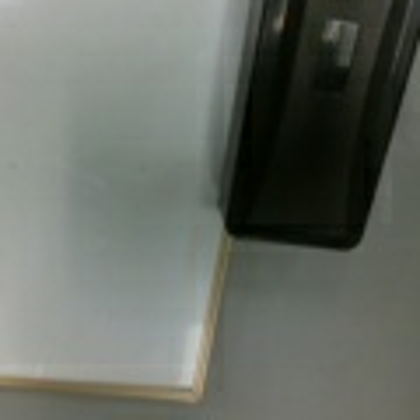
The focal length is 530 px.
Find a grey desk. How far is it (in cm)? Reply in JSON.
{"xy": [334, 334], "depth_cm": 24.7}
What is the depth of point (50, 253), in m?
0.210
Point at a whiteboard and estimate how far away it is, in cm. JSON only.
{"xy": [106, 176], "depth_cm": 19.8}
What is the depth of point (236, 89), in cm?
18.5
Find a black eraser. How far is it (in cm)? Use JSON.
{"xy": [306, 131], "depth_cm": 16.7}
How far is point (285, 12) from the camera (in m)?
0.154
